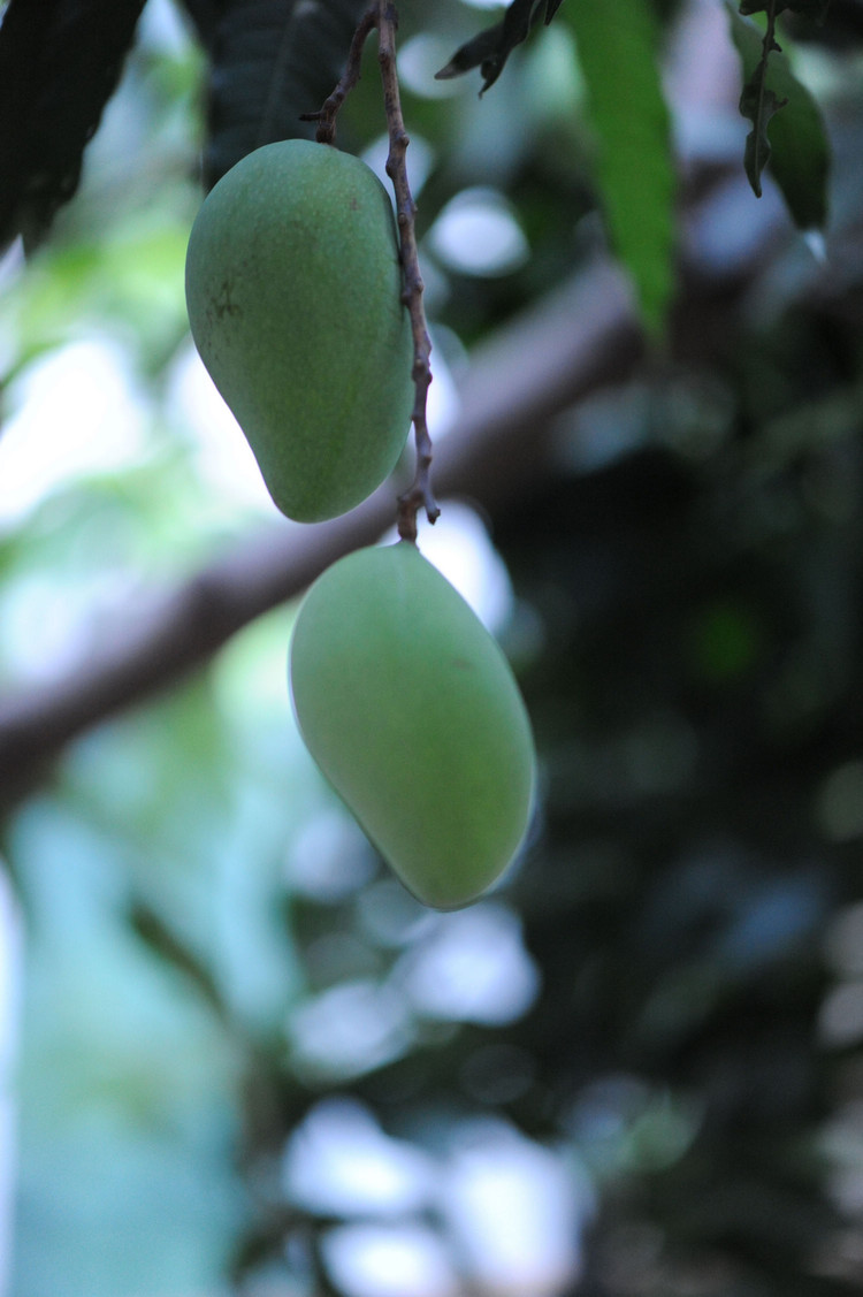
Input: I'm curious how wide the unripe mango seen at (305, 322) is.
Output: 5.8 centimeters
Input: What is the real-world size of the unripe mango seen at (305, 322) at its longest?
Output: 10.2 centimeters
